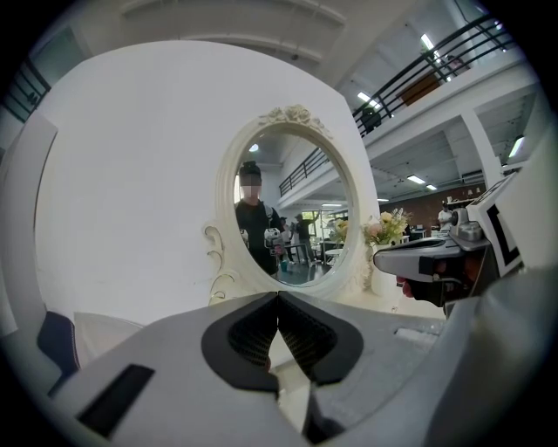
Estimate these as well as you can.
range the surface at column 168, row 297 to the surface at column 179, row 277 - 7.9 cm
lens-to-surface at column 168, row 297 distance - 29.9 cm
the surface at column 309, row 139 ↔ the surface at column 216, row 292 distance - 61.3 cm
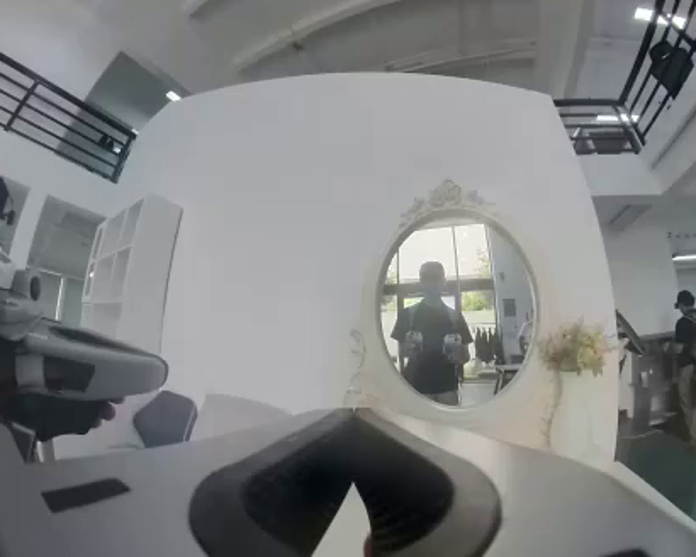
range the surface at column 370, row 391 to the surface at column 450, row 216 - 58.0 cm
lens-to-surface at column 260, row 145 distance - 124.4 cm
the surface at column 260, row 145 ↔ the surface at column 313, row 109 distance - 33.5 cm
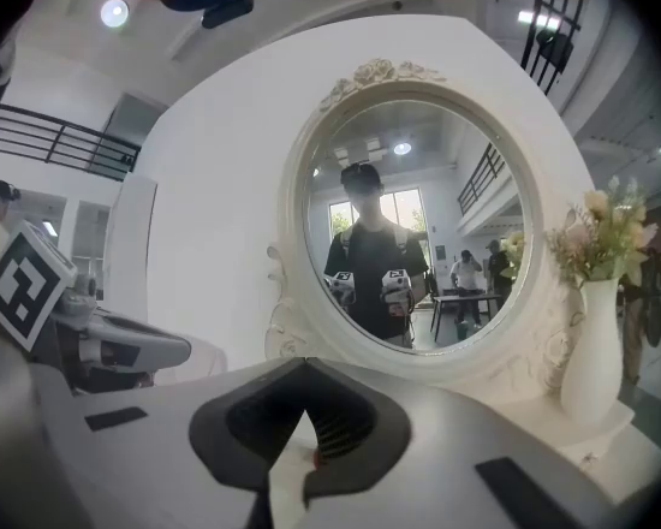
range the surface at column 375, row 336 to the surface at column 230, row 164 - 68.8 cm
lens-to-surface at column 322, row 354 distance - 33.3 cm
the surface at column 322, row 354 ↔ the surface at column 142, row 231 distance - 141.0 cm
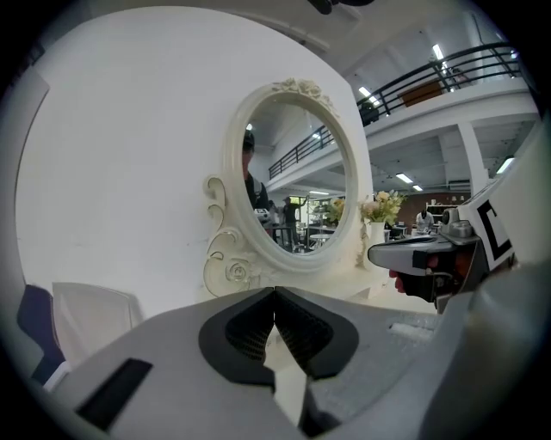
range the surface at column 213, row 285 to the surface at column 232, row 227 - 15.2 cm
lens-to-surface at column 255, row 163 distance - 33.4 cm
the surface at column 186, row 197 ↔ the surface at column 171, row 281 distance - 23.1 cm
